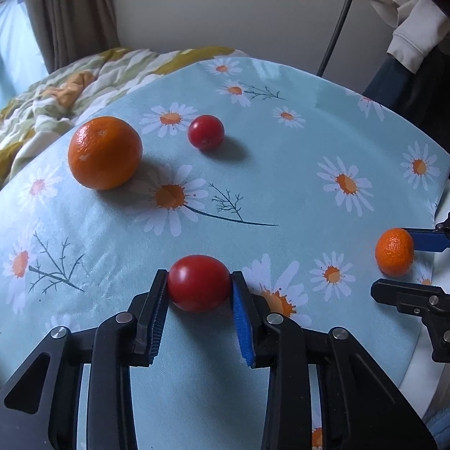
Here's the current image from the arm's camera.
Query: To drag the orange seen at (104, 152) toward the centre of the photo, which way should it be pulled, right or left?
Result: right
Query: Shove the orange seen at (104, 152) away from the cherry tomato seen at (198, 280): does it go left or right in this picture?
Result: left
Query: A curtain is raised over the photo from its bottom edge. Which of the orange seen at (104, 152) or the cherry tomato seen at (198, 280) gets covered first?
Result: the cherry tomato
